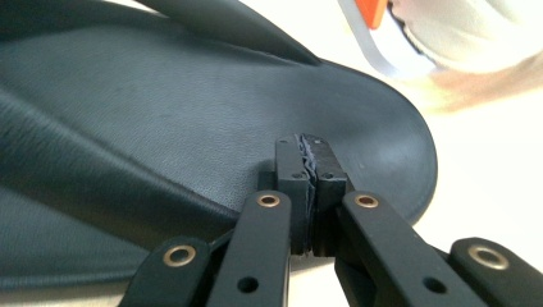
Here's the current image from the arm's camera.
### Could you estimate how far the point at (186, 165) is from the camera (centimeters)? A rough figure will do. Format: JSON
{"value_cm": 11}

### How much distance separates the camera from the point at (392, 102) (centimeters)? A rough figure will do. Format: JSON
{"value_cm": 17}

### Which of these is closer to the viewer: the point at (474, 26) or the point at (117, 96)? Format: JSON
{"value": "point at (117, 96)"}

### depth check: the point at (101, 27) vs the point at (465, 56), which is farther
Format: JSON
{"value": "point at (465, 56)"}

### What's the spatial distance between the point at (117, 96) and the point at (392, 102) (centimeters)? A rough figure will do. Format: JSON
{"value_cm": 15}

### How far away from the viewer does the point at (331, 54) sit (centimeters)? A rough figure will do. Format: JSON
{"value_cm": 17}

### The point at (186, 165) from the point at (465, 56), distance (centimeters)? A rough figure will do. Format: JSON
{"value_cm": 17}

